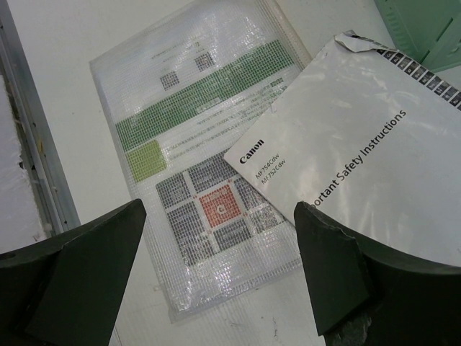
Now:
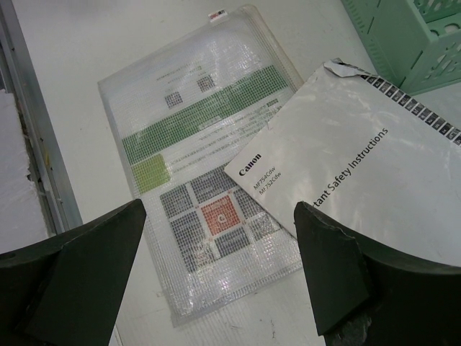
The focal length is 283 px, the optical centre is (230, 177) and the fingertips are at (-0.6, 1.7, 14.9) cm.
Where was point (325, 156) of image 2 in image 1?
[334, 142]
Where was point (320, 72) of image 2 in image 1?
[331, 47]
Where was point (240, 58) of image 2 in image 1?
[241, 33]
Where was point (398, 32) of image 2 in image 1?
out of view
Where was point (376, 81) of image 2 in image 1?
[394, 56]
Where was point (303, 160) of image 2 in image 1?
[310, 146]
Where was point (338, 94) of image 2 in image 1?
[351, 71]
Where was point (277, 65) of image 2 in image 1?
[283, 40]
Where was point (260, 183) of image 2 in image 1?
[262, 172]
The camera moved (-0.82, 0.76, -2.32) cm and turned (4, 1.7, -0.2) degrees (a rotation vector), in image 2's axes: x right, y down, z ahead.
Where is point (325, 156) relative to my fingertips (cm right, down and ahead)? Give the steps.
Same point in image 1: (334, 142)
Lens distortion: small
With the camera's turn undone = (334, 142) rotated by (-4, -1.7, 0.2) degrees = (324, 163)
Disparity in y = 163 − 156 = 7 px, too small to triangulate
Estimated depth ≈ 28.8 cm
Right of the camera = (x − centre x) × depth ÷ focal length = (325 − 230) × 28.8 ÷ 283 = 9.7 cm
Down from the camera = (y − centre y) × depth ÷ focal length = (156 − 177) × 28.8 ÷ 283 = -2.1 cm
From the fingertips = (right, down, depth) − fingertips = (9.7, -2.1, 28.8) − (-0.6, 1.7, 14.9) = (10.3, -3.8, 13.9) cm
Between the fingers? no
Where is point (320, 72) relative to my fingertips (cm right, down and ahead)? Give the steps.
Same point in image 1: (331, 47)
Lens distortion: small
With the camera's turn undone = (331, 47) rotated by (-4, -1.7, 0.2) degrees = (319, 72)
Disparity in x = 319 − 320 = -1 px, too small to triangulate
Estimated depth ≈ 30.5 cm
Right of the camera = (x − centre x) × depth ÷ focal length = (320 − 230) × 30.5 ÷ 283 = 9.7 cm
Down from the camera = (y − centre y) × depth ÷ focal length = (72 − 177) × 30.5 ÷ 283 = -11.3 cm
From the fingertips = (right, down, depth) − fingertips = (9.7, -11.3, 30.5) − (-0.6, 1.7, 14.9) = (10.3, -13.0, 15.6) cm
Between the fingers? no
